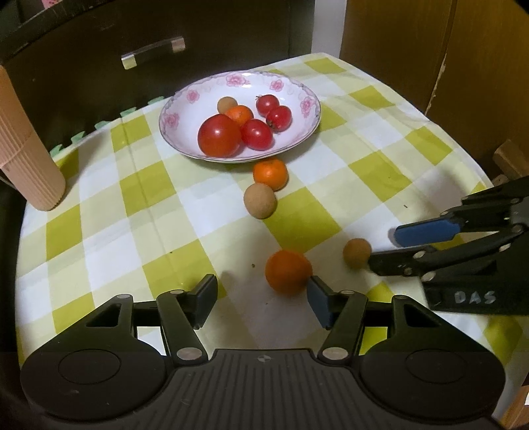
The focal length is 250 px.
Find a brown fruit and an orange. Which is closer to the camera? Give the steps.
Brown fruit: at (357, 250), depth: about 17.6 cm
Orange: at (270, 172), depth: about 21.1 cm
Depths: 17.6 < 21.1
Closer: brown fruit
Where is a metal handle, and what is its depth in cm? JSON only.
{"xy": [173, 45], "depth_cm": 25.0}
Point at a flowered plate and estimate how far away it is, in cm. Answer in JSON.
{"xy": [184, 112], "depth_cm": 26.7}
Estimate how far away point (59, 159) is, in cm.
25.4
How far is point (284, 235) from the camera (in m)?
0.203
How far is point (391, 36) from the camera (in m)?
0.539
